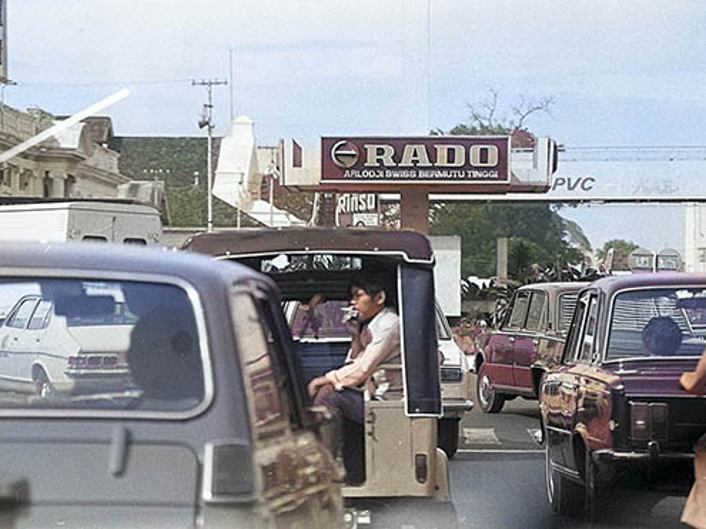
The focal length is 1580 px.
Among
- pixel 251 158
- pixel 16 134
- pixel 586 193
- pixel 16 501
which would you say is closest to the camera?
pixel 16 501

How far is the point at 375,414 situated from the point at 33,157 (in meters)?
31.3

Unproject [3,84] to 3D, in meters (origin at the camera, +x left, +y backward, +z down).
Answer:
(8.95, -40.33, -4.60)

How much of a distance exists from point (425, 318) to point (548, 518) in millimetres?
2900

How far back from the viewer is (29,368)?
205 inches

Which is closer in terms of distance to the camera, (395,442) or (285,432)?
(285,432)

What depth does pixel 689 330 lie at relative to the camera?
1016 cm

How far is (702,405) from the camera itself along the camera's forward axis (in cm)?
897

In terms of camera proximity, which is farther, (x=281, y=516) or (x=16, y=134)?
(x=16, y=134)

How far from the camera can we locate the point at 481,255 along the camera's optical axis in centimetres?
6008

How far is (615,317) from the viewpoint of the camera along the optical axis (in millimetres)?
10090

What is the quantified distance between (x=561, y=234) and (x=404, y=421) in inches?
2096

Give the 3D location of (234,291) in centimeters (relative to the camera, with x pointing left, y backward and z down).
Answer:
(35, -464, 8)

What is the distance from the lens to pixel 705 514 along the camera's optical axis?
764 centimetres

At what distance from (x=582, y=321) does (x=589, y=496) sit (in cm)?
138

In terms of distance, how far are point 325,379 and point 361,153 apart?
27.3 m

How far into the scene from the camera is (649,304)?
1009cm

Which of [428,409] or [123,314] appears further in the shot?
[428,409]

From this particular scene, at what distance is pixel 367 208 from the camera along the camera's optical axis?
48919mm

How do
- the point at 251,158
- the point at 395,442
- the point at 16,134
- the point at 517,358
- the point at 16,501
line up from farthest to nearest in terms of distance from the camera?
the point at 251,158
the point at 16,134
the point at 517,358
the point at 395,442
the point at 16,501

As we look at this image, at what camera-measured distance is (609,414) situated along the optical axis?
30.1ft

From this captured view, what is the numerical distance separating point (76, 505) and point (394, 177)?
3149 cm

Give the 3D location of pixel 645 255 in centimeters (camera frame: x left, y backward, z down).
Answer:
(-670, -3633, -20)
